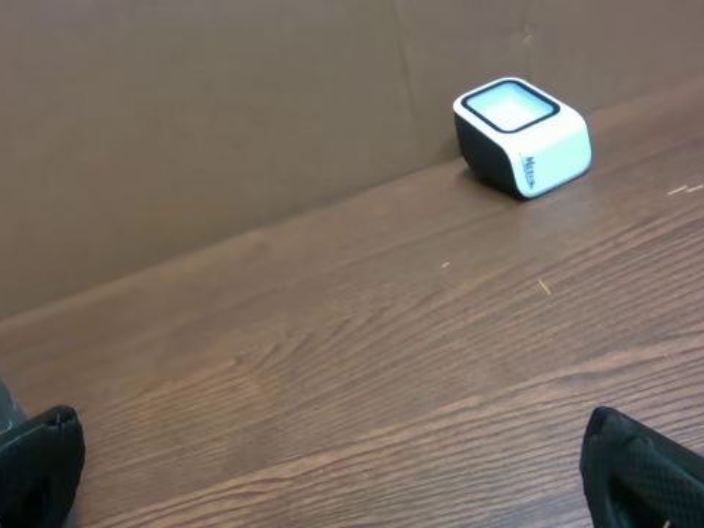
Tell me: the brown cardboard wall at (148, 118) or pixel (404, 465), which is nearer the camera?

pixel (404, 465)

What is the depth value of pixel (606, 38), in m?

about 0.592 metres

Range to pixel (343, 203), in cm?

about 61.6 centimetres

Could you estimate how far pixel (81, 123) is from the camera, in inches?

about 22.1 inches

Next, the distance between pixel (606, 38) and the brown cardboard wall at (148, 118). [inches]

about 22.2 inches

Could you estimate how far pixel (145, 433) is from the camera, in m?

about 0.360 metres

